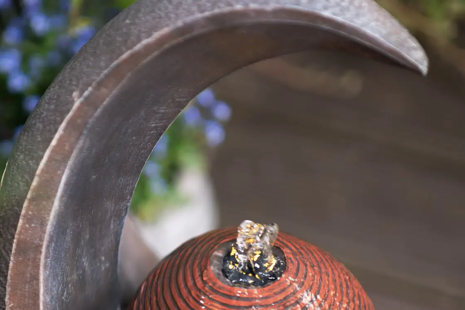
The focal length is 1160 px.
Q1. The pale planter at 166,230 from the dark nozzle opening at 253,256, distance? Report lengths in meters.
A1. 0.448

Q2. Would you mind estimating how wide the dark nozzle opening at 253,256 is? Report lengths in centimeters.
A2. 4.7

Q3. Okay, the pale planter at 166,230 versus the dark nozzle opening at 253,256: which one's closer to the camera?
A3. dark nozzle opening

